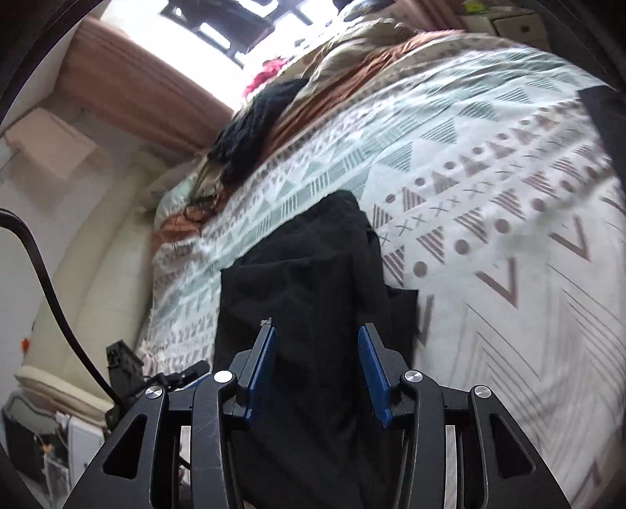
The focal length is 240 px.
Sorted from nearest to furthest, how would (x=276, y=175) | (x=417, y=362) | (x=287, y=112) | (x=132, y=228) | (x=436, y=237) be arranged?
1. (x=417, y=362)
2. (x=436, y=237)
3. (x=276, y=175)
4. (x=287, y=112)
5. (x=132, y=228)

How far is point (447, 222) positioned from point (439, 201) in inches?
1.30

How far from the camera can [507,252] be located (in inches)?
6.04

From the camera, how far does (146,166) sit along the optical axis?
4.545 ft

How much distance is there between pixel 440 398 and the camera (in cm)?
6.4

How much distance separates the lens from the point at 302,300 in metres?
0.217

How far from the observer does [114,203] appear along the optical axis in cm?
112.2

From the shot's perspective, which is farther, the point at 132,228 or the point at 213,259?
the point at 132,228

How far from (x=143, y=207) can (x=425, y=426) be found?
5.345ft

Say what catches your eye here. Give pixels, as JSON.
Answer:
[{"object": "black cable", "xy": [47, 282]}]

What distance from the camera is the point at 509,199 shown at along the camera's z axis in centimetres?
16.7

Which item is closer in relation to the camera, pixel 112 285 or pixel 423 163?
pixel 423 163

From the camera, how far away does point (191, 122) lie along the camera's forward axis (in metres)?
1.255

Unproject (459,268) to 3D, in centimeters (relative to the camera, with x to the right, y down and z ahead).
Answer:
(12.4, -0.1, 18.2)

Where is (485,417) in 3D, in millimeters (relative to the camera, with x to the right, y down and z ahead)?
(54, 47, 52)

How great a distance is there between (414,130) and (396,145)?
4.2 centimetres

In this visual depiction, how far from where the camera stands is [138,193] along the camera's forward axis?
1.289 m

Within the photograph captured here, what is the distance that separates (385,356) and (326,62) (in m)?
1.033
